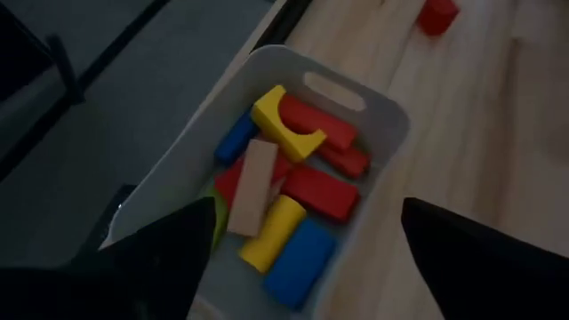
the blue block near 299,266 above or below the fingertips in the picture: below
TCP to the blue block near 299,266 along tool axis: 7.9 cm
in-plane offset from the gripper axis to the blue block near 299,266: left by 0.1 cm; down by 9.0 cm
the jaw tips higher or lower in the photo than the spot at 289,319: higher
